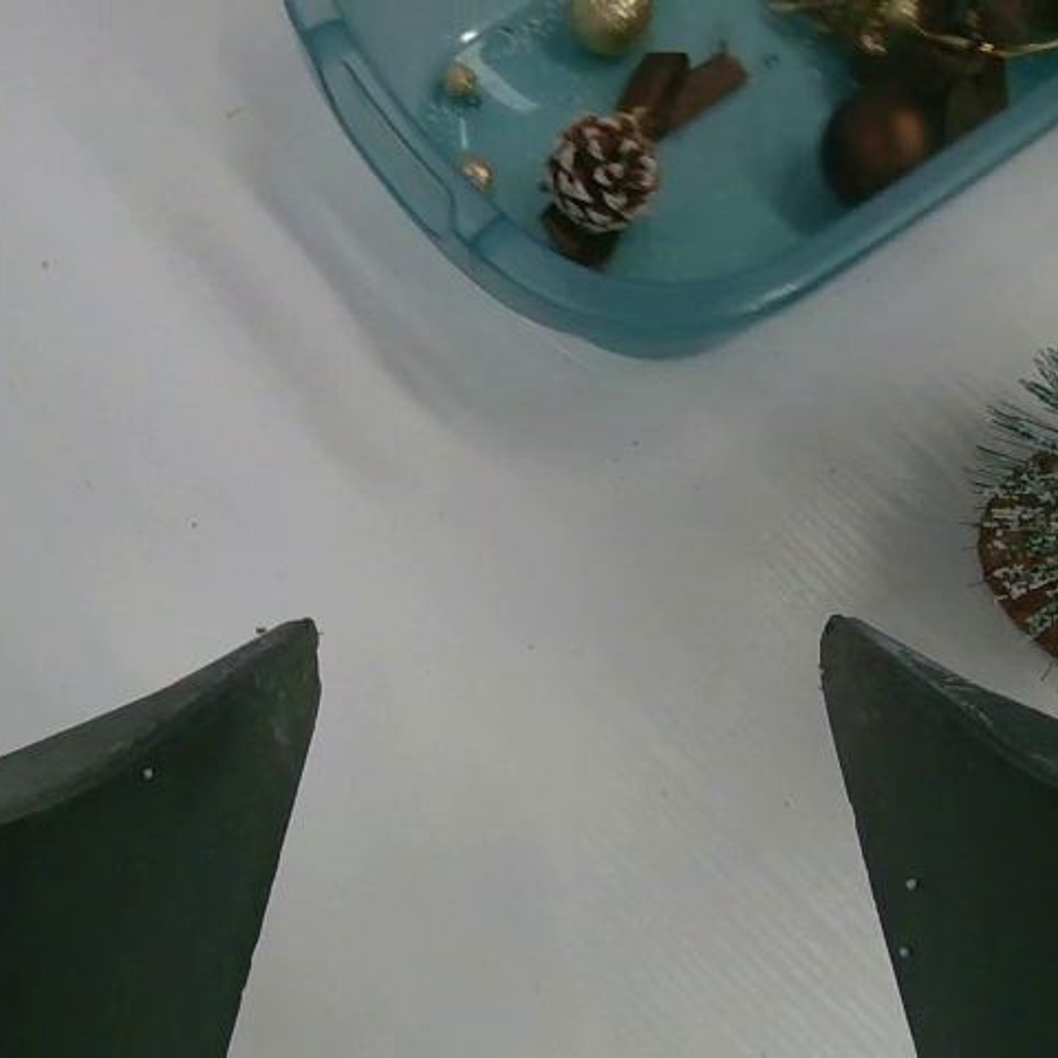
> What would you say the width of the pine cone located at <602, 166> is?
about 4.2 centimetres
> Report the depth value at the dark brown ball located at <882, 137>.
about 32.3 centimetres
